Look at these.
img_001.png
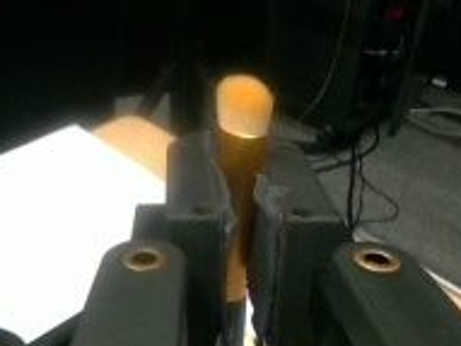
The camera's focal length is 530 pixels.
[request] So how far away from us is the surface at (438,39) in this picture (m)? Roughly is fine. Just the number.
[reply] 2.2
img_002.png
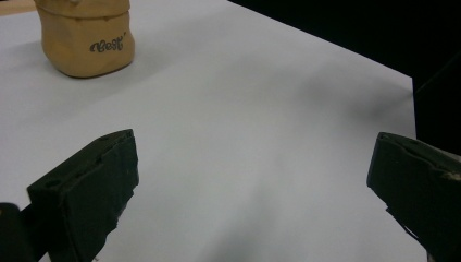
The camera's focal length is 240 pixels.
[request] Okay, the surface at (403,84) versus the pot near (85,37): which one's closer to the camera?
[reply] pot near (85,37)
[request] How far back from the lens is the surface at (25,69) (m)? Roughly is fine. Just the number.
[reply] 0.2
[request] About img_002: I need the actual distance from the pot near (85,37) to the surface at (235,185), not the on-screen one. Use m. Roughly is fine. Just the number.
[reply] 0.2
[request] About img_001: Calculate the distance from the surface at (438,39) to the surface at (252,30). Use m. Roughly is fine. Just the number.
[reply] 0.9
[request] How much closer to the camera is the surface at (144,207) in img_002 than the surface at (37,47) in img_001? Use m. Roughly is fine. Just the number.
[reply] 1.2
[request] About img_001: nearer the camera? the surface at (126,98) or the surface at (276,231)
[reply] surface at (276,231)
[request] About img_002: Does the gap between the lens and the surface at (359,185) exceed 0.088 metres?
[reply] Yes.
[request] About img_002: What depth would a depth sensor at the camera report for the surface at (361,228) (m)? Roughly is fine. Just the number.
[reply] 0.2
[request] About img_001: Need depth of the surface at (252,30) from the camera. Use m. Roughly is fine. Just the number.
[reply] 1.6
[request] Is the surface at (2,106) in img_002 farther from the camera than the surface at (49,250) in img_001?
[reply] No.
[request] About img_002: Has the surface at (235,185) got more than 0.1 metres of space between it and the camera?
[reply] Yes.
